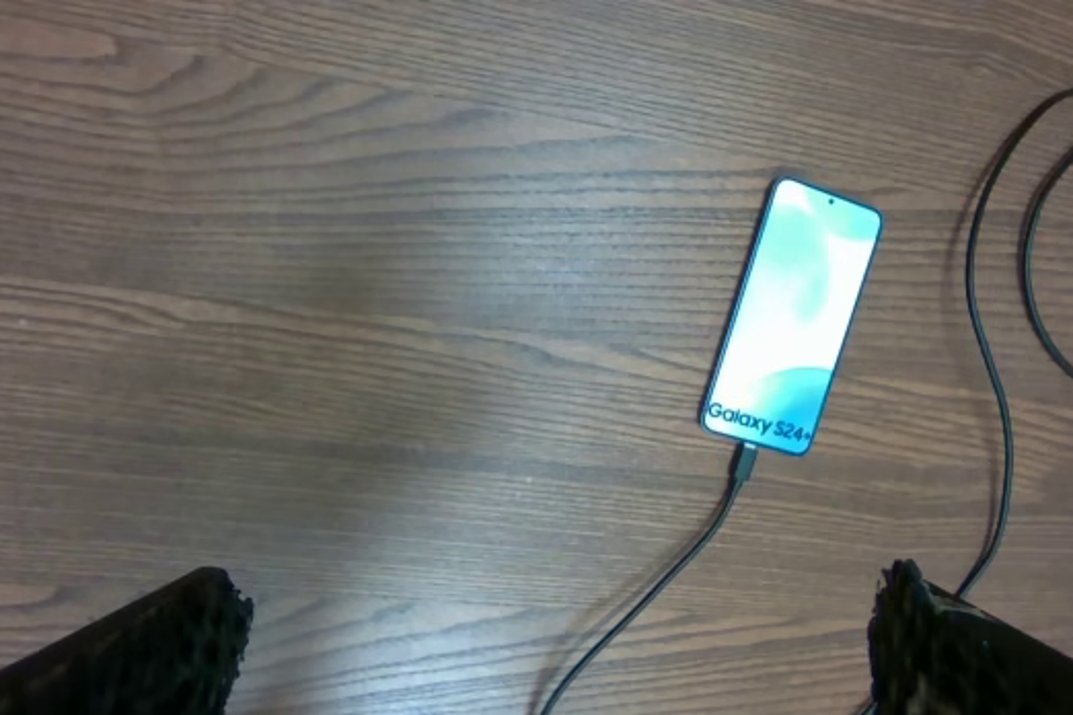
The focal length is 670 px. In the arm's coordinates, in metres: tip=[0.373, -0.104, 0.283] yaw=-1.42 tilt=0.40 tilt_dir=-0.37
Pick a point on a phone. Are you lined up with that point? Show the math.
Phone: at (819, 229)
Where the gripper would land: (458, 375)
Gap right in the image ≈ 0.212 m
Gap up in the image ≈ 0.086 m
Image right, in the arm's axes = (cos(yaw), sin(yaw)) = (cos(-1.42), sin(-1.42)) = (0.150, -0.989)
Image up, in the arm's axes = (-sin(yaw), cos(yaw)) = (0.989, 0.150)
Move = gap right × image right + gap up × image up = 0.212 × (0.150, -0.989) + 0.086 × (0.989, 0.150) = (0.117, -0.197) m
Target = tip + move = (0.373, -0.104) + (0.117, -0.197) = (0.490, -0.301) m
Length of the move = √(0.117² + (-0.197)²) = 0.229 m
Lined up (within 0.02 m)? 0.229 ≥ 0.02, so no
